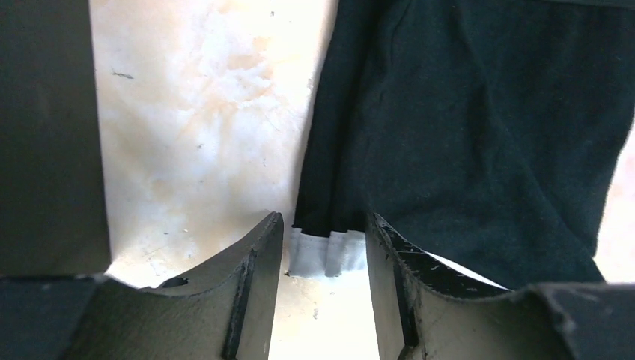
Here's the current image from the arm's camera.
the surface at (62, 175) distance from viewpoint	0.097 metres
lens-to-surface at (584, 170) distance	0.185 metres
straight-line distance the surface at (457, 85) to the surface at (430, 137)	0.030 metres
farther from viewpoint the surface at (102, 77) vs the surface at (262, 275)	The surface at (102, 77)
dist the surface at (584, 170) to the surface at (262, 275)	0.194 metres
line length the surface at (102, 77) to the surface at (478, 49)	0.172 metres
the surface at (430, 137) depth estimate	0.164 metres
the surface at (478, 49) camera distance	0.164 metres
